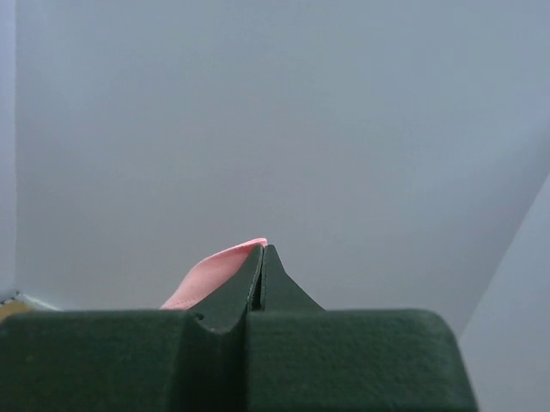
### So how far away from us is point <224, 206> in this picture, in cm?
It's about 77.7 cm away.

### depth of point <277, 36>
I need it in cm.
Approximately 65.1 cm.

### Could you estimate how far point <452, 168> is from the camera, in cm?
63.5 cm.

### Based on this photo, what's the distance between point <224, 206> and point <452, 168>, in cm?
Roughly 47.6 cm in a straight line.

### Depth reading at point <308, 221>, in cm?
Roughly 73.4 cm.

